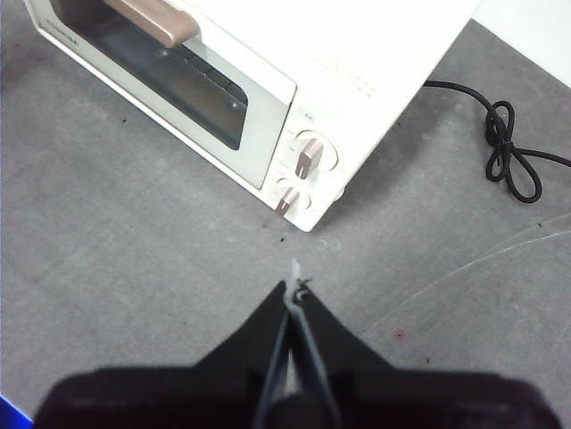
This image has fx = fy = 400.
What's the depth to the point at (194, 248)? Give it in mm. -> 405 mm
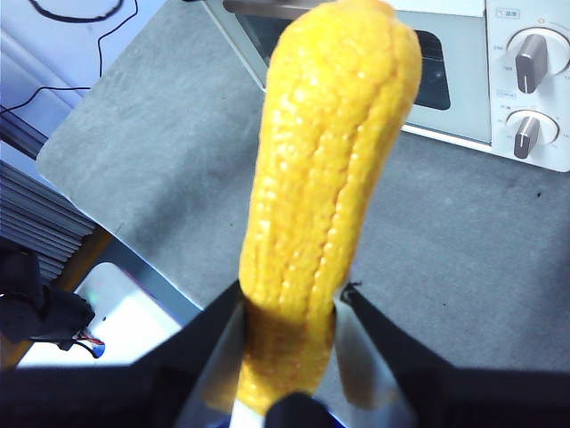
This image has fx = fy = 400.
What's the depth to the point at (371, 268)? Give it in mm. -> 393 mm
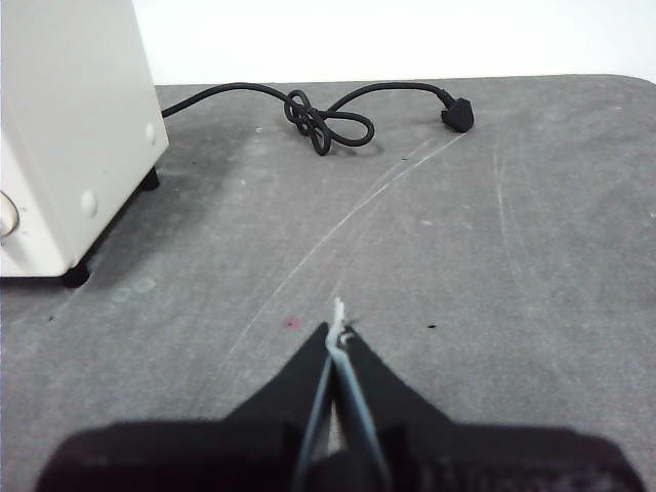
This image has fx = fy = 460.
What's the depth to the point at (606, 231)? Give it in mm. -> 365 mm
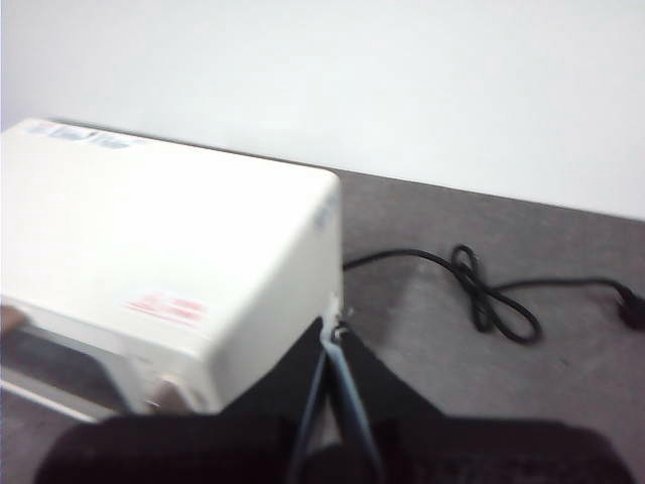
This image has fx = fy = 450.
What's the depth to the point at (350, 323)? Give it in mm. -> 522 mm
